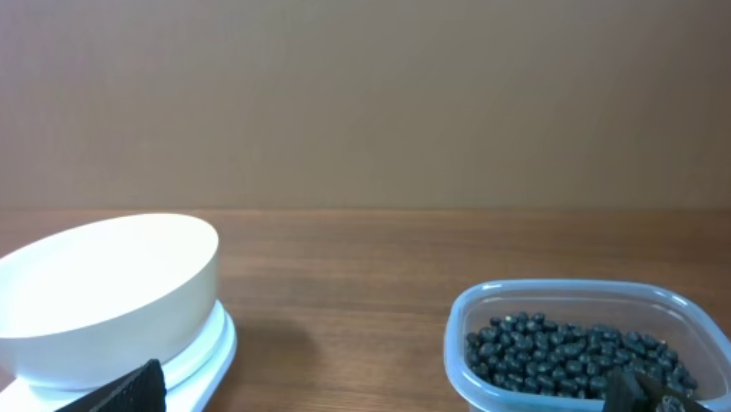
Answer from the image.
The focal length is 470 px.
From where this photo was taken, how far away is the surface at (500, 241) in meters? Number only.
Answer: 0.533
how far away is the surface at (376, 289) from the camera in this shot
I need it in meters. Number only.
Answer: 0.468
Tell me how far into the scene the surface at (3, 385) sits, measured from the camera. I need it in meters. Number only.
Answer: 0.388
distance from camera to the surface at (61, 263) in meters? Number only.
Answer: 0.395
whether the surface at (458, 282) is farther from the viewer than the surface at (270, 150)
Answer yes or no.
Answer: No
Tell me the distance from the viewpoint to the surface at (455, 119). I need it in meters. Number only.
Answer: 0.581
